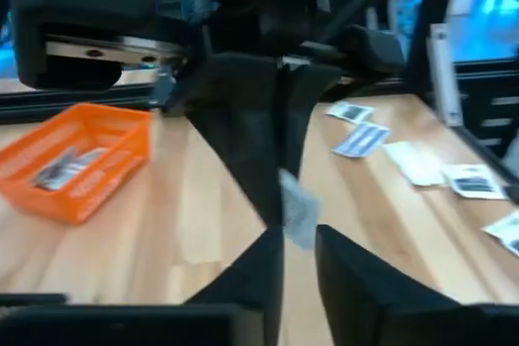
how far do I still have to push forward to be even with the packet at pixel [297, 214]
(Unit: millimetres) Tell me briefly.
About 46 millimetres along the axis.

